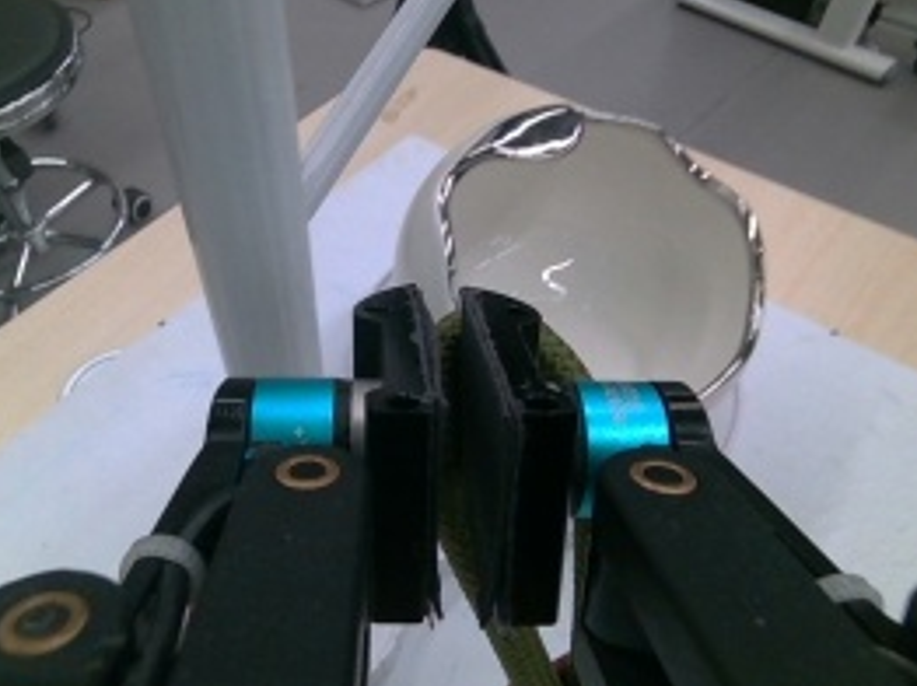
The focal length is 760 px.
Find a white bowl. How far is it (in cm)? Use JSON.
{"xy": [572, 215], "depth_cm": 31.4}
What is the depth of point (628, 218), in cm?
30.7
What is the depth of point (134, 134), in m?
1.578
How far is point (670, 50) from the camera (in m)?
1.734
